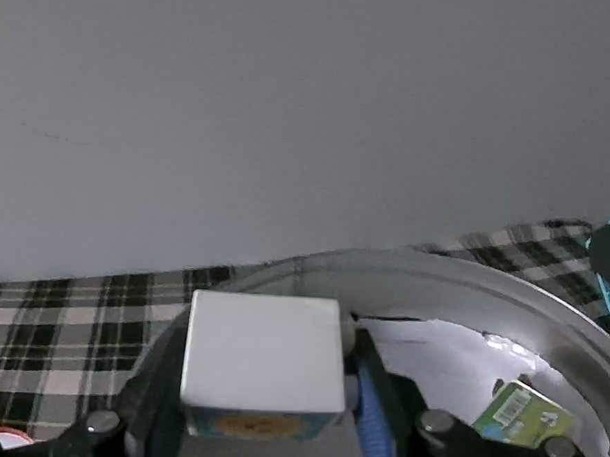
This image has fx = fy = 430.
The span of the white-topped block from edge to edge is 37 millimeters.
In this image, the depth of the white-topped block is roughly 97 millimeters.
